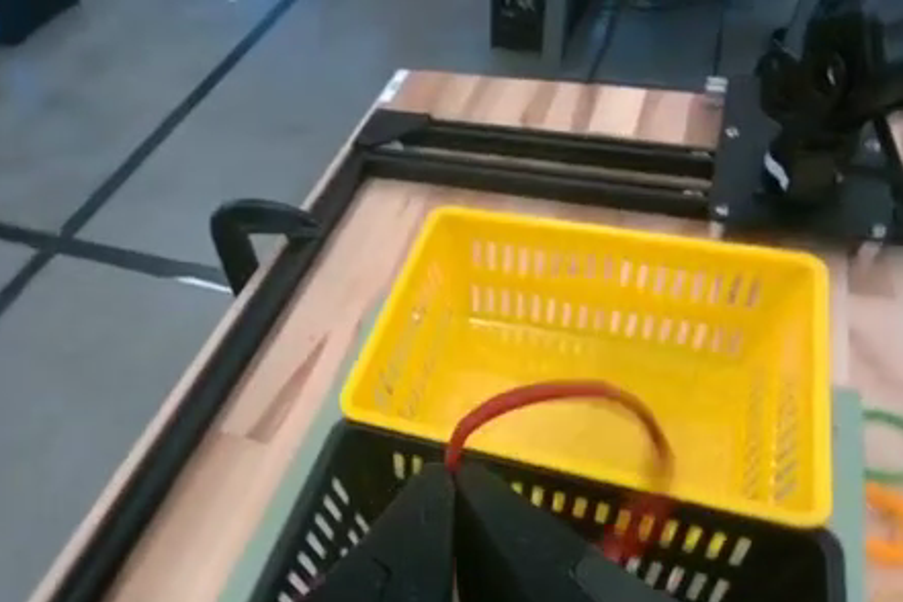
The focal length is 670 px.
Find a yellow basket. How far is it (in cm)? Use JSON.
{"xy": [535, 299], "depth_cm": 29.4}
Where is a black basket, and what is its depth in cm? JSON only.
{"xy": [752, 570], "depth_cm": 20.1}
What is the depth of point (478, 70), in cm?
229.3
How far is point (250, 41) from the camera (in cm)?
268.0
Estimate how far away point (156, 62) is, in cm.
268.3
